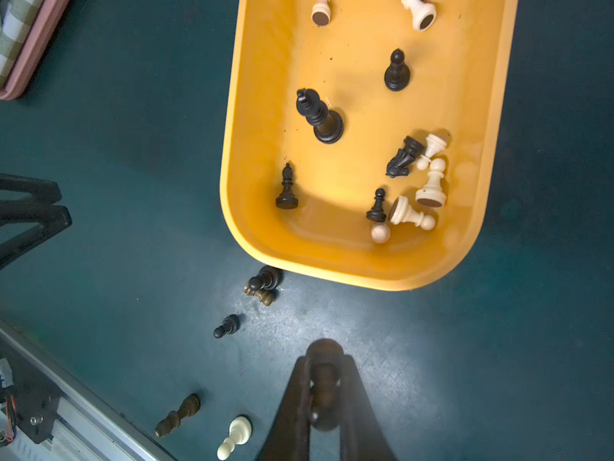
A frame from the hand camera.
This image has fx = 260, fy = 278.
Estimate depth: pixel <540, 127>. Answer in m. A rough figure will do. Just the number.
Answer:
0.18
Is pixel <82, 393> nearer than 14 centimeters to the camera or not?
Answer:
No.
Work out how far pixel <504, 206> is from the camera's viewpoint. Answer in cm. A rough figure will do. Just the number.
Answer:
19
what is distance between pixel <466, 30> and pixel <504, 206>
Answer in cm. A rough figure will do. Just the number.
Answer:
13
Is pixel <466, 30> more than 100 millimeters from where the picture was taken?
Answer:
Yes.
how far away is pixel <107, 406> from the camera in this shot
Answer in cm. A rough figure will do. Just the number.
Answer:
32
